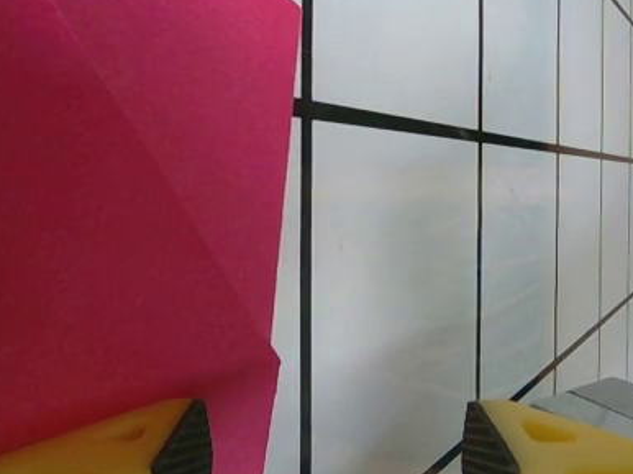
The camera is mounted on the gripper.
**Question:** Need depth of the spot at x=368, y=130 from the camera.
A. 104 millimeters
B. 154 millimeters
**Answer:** B. 154 millimeters

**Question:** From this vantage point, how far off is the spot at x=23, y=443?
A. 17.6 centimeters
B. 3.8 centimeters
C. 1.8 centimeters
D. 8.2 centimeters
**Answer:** D. 8.2 centimeters

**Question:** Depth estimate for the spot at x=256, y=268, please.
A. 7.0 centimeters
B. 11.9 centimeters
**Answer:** B. 11.9 centimeters

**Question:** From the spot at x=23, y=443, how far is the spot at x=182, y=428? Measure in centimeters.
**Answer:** 1.9 centimeters

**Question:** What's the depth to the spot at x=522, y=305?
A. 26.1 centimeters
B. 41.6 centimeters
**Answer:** A. 26.1 centimeters

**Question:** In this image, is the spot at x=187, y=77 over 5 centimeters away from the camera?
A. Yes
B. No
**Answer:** A. Yes

